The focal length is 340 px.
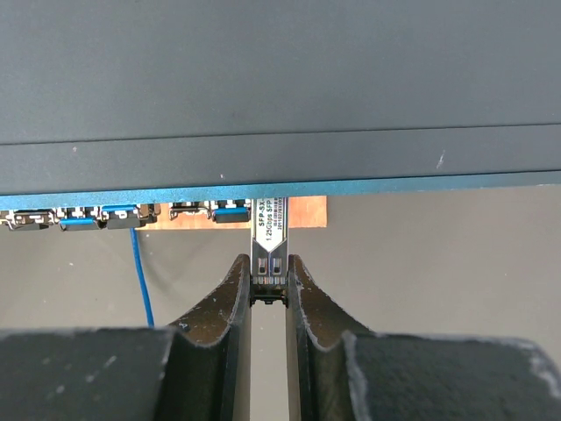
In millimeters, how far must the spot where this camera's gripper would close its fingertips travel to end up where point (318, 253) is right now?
273

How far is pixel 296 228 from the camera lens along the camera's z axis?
413 mm

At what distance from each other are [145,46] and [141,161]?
0.118 feet

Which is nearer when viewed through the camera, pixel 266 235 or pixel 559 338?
pixel 266 235

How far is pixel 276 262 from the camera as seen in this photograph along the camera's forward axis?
0.127 meters

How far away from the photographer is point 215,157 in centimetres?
11.0

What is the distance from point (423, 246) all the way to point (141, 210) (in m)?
0.385

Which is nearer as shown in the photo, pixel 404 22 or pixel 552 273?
pixel 404 22

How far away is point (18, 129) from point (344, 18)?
0.108 metres

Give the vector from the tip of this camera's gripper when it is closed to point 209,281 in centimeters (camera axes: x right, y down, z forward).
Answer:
(-8.0, 6.0, 25.7)

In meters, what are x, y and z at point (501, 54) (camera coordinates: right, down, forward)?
(0.073, -0.052, 0.112)

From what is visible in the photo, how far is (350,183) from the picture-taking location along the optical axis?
0.114 m

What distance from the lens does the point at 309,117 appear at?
11.0 cm

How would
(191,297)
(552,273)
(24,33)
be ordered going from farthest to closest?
(552,273) > (191,297) > (24,33)

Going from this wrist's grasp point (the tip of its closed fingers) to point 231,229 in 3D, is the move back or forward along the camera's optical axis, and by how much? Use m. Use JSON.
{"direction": "forward", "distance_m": 0.258}

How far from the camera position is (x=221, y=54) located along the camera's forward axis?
0.107m

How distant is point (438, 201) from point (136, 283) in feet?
1.250

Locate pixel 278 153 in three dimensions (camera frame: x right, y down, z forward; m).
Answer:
(-0.001, -0.019, 0.111)

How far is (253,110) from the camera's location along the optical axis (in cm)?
10.9

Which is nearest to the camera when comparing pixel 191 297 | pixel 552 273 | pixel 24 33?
pixel 24 33

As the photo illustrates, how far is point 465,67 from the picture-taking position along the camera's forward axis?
111 mm

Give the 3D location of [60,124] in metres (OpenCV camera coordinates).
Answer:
(-0.069, -0.028, 0.107)

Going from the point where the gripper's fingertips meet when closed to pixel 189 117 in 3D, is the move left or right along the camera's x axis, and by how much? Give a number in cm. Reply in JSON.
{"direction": "left", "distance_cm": 2.5}

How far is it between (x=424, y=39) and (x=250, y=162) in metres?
0.069

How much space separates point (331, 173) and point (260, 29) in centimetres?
5.1

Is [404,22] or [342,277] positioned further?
[342,277]

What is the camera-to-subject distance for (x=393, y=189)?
0.378 feet
